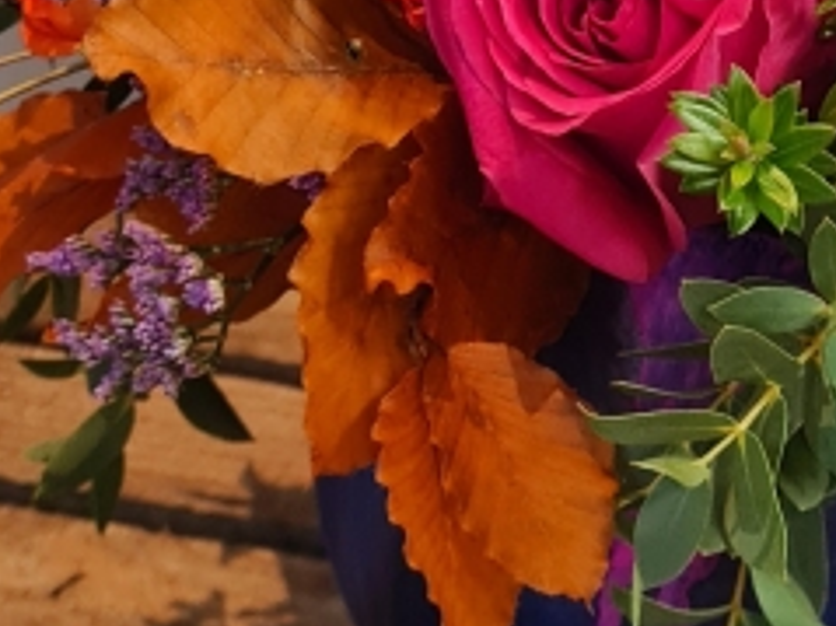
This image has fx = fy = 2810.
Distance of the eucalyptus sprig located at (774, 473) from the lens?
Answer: 18.8 inches
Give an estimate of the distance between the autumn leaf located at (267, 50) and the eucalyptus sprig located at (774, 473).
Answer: 4.7 inches
